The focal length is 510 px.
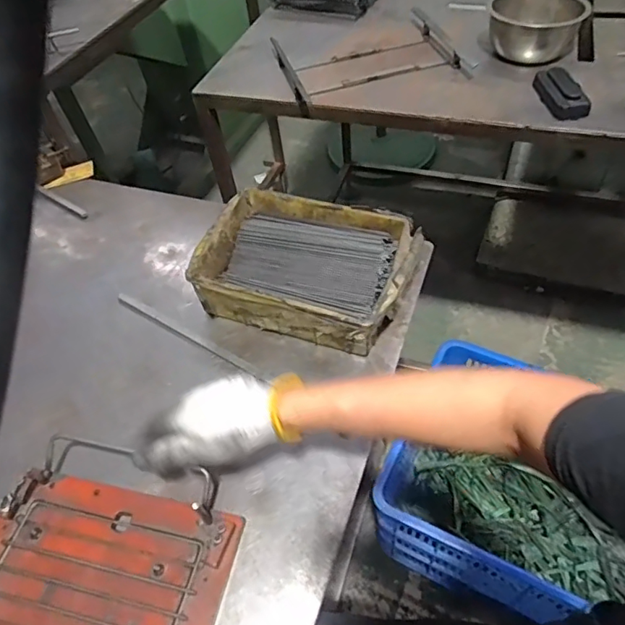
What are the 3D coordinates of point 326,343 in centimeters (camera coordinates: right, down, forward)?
(1.7, 3.7, 61.0)

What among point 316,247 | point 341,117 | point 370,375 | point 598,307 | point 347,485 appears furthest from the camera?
point 598,307

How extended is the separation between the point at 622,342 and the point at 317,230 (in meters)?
1.069

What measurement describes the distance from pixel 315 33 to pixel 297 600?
2.988ft

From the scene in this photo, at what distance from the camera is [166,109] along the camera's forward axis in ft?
6.728

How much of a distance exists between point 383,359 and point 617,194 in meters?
1.332

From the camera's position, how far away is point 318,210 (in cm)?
67.8

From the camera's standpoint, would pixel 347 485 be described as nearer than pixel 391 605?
Yes

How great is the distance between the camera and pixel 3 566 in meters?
0.485

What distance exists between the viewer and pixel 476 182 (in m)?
1.692

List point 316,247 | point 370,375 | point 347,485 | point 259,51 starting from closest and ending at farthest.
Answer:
point 347,485, point 370,375, point 316,247, point 259,51

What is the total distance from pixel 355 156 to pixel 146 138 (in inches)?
35.27

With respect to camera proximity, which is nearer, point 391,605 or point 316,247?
point 316,247

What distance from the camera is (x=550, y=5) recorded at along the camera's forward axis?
78.5cm

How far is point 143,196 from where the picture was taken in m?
0.834

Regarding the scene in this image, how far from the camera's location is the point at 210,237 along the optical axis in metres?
0.650

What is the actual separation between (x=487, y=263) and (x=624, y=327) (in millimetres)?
414

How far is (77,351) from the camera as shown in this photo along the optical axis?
25.26 inches

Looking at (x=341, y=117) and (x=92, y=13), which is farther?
(x=92, y=13)

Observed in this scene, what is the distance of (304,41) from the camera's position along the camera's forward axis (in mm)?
920

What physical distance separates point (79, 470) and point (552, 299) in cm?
133.8

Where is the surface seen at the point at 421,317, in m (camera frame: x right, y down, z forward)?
(0.315, 0.016, 1.469)

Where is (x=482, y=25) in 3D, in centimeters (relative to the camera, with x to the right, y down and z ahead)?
(27.7, -46.7, 82.3)
